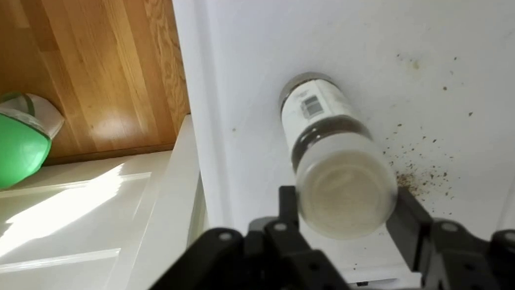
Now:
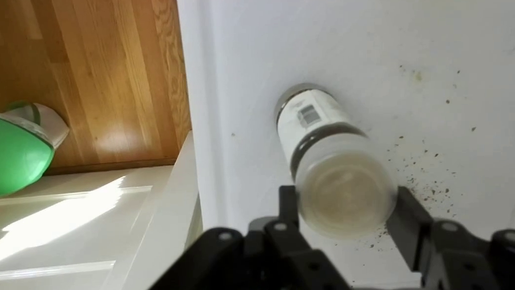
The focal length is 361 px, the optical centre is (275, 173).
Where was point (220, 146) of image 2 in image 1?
[221, 141]
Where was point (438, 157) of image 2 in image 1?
[436, 142]
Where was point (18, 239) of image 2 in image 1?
[22, 230]
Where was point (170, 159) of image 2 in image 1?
[168, 145]
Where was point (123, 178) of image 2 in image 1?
[121, 166]
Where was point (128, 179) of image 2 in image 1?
[127, 166]
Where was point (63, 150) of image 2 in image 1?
[59, 140]
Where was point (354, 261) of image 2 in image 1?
[356, 245]
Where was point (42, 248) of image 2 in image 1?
[46, 239]
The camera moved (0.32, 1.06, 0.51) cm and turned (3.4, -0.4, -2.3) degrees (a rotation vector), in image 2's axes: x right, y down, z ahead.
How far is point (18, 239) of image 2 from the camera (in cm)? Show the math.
Match in image 1: (22, 230)
Lens distortion: small
Corrected for the turn = (22, 230) rotated by (-3.4, 0.4, 2.3) degrees = (21, 242)
Shift in x = 21 − 18 = 3 px, too small to triangulate
Depth by eye ≈ 97.9 cm
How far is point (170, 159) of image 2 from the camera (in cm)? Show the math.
Match in image 1: (168, 145)
Lens distortion: small
Corrected for the turn = (168, 145) rotated by (-3.4, 0.4, 2.3) degrees = (172, 162)
Shift in y = 162 − 159 = 3 px, too small to triangulate
Depth by eye ≈ 133.4 cm
